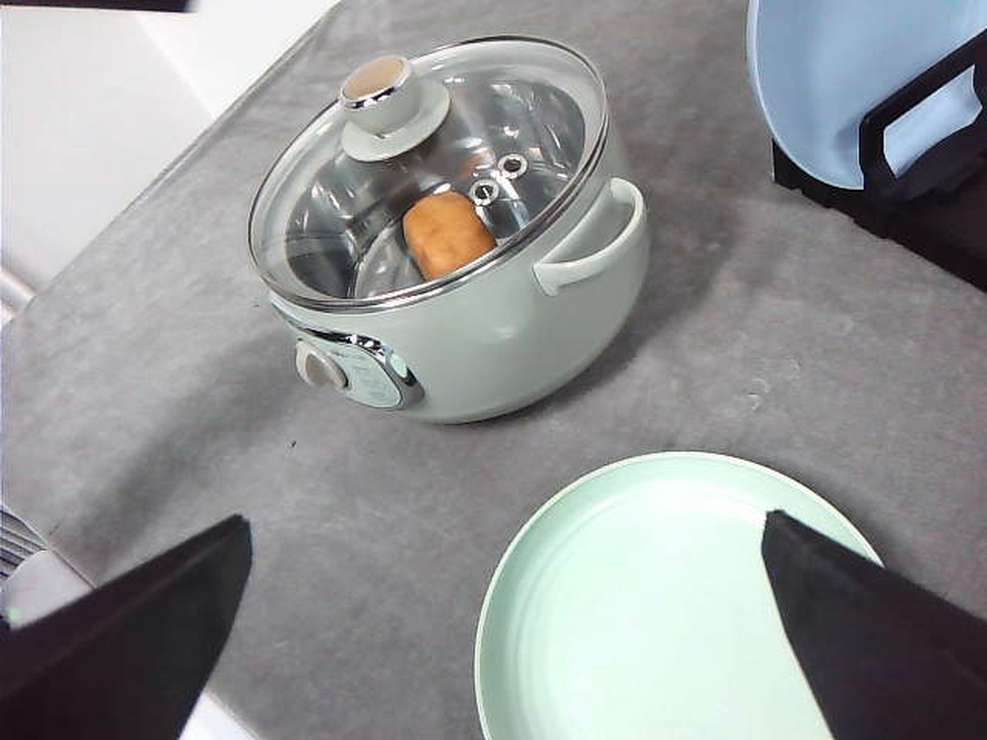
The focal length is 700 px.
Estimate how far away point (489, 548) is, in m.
0.415
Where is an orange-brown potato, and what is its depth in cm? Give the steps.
Location: (448, 235)
Edge pixels: (411, 247), (476, 215)
Span in the image = √((476 − 411)² + (247 − 215)²) = 72 px
True span ≈ 4.8 cm
Depth = focal length × true span / span in the image = 700 × 4.8 / 72 = 46.7 cm
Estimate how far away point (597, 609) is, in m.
0.367
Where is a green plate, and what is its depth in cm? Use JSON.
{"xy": [633, 625], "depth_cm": 35.7}
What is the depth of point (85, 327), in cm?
71.5
